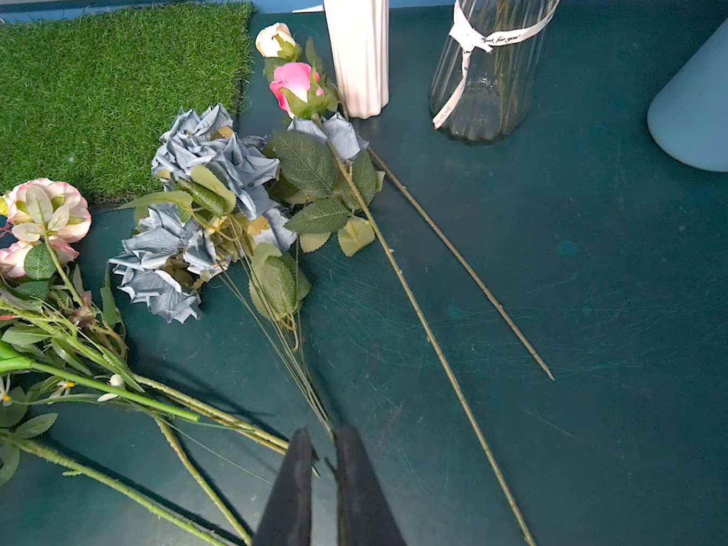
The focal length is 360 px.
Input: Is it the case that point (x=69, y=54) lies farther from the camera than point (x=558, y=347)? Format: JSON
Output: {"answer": true}
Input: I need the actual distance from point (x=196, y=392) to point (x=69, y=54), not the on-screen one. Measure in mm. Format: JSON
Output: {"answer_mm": 545}
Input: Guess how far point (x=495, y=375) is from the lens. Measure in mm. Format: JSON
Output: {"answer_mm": 328}
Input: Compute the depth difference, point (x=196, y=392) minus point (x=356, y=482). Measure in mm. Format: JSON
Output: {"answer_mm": 247}
